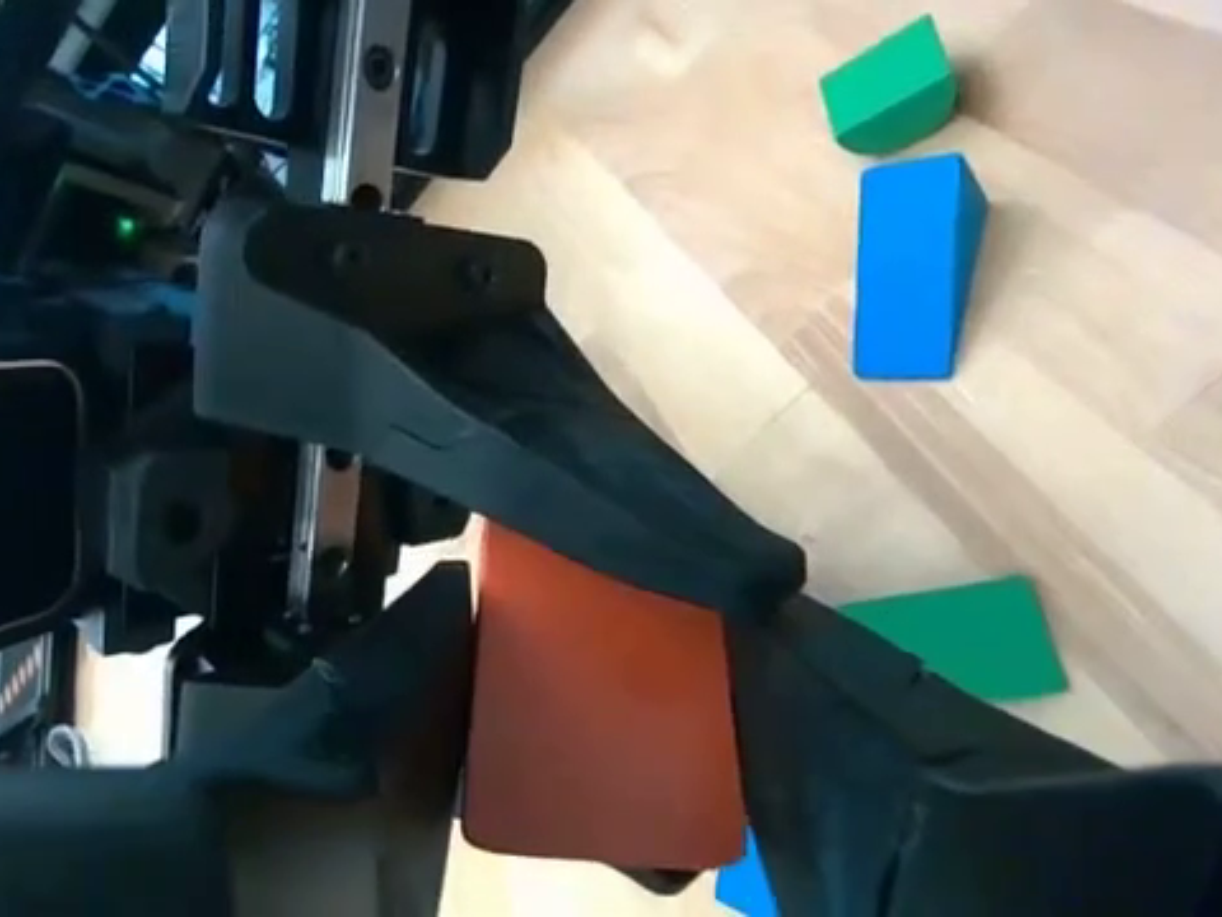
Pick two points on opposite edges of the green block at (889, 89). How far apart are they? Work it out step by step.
Physical span ≈ 3.3 cm
Opposite edges: (870, 49), (915, 141)
Apparent span = √((915 − 870)² + (141 − 49)²) = 102 px
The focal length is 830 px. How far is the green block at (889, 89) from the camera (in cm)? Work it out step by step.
Depth = focal length × physical span / apparent span = 830 × 3.3 / 102 = 26.9 cm
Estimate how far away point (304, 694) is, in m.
0.070
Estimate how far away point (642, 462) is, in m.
0.098
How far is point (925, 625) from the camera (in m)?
0.213
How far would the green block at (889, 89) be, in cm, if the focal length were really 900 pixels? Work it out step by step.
Depth = focal length × physical span / apparent span = 900 × 3.3 / 102 = 29.1 cm
